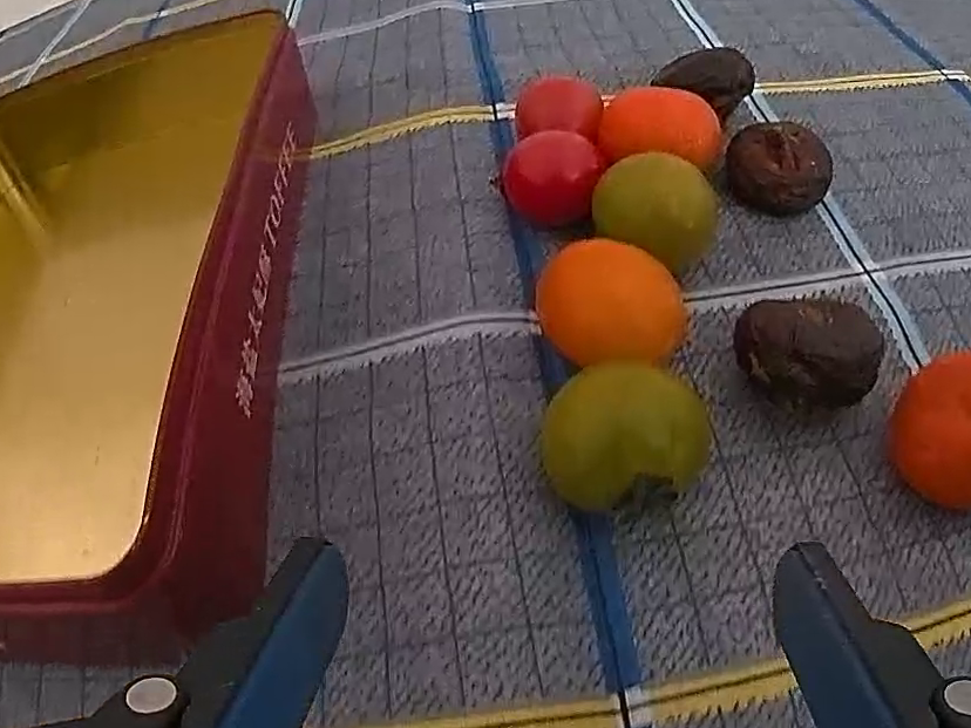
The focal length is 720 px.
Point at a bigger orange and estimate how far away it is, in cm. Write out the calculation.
Location: (610, 303)
Edge pixels: (536, 305), (682, 298)
Size in pixels = √((682 - 536)² + (305 - 298)²) = 146 px
Real size ≈ 3.7 cm
Distance = focal length · real size / size in pixels = 720 · 3.7 / 146 = 18.2 cm
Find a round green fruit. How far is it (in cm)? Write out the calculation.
Location: (623, 435)
Edge pixels: (541, 449), (708, 419)
Size in pixels = √((708 - 541)² + (449 - 419)²) = 170 px
Real size ≈ 3.7 cm
Distance = focal length · real size / size in pixels = 720 · 3.7 / 170 = 15.7 cm
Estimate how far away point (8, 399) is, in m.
0.196
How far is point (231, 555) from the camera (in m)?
0.143
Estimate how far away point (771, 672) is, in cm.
14.1
